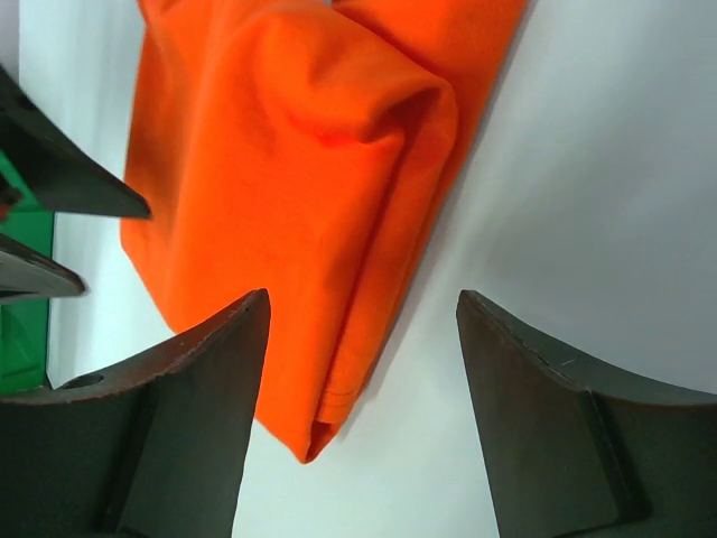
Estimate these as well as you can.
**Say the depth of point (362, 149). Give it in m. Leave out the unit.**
0.154

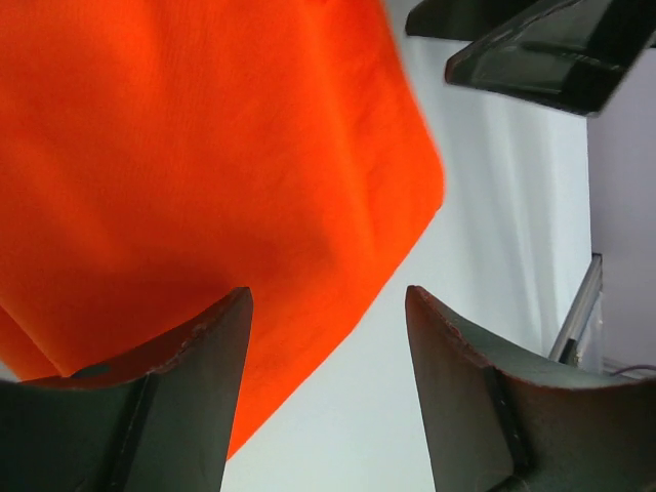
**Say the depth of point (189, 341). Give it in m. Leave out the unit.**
0.091

